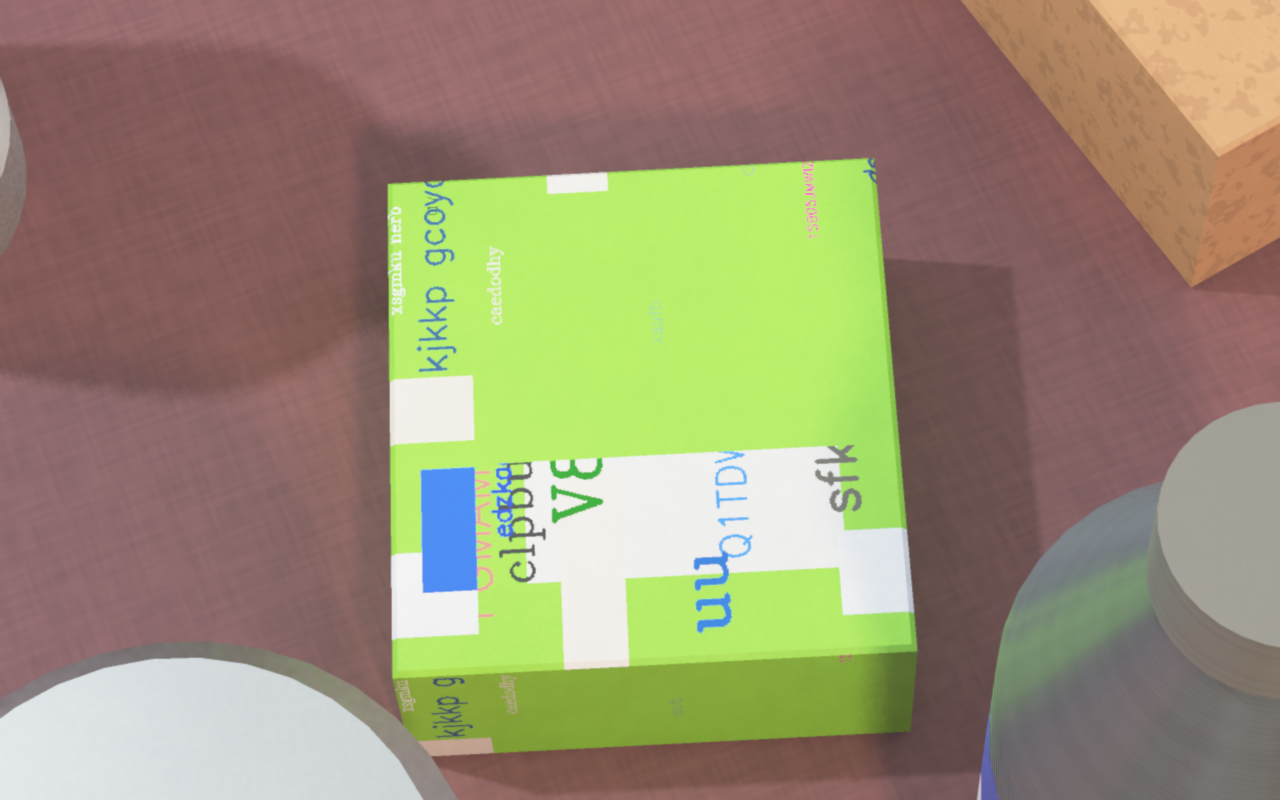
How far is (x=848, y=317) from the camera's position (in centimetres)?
53.3

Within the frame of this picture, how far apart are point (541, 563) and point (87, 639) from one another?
0.078 m

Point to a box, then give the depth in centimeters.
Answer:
[645,460], 52.2 centimeters

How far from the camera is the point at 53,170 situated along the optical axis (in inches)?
23.10

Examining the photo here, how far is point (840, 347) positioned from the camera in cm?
53.0

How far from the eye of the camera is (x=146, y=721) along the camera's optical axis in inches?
16.48

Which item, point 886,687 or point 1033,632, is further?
point 886,687

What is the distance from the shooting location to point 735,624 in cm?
50.9

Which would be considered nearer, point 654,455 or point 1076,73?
point 654,455

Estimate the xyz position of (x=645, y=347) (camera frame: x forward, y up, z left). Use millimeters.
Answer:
(532, 8, -1)

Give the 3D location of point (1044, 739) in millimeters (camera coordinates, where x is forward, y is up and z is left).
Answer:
(413, -40, -47)

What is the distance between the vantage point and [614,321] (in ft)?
1.752

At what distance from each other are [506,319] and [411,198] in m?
0.027

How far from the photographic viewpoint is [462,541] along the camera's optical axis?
1.696 ft

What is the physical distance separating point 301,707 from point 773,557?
11.3 cm

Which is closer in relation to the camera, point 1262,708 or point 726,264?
point 1262,708

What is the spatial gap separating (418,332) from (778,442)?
58 millimetres

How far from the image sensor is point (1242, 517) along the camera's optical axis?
38.2 centimetres
